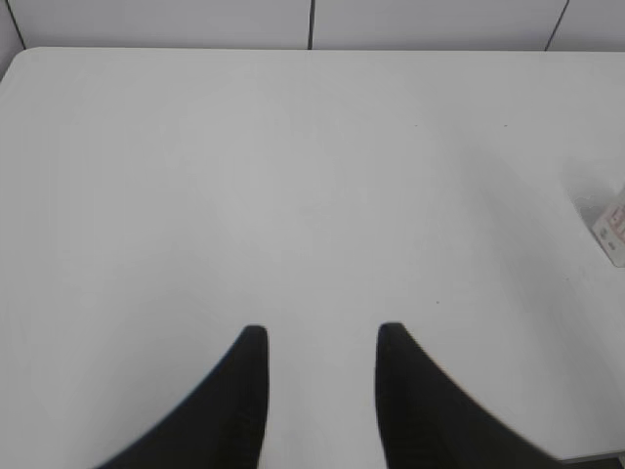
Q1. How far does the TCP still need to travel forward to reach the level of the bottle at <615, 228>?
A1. approximately 31.4cm

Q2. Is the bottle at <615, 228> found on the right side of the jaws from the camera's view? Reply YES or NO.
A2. YES

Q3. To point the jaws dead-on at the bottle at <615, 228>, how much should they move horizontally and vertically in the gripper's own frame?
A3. 27.3cm to the right, then 9.2cm down

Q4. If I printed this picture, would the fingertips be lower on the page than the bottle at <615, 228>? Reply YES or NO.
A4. YES

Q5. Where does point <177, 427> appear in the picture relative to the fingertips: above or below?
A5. below

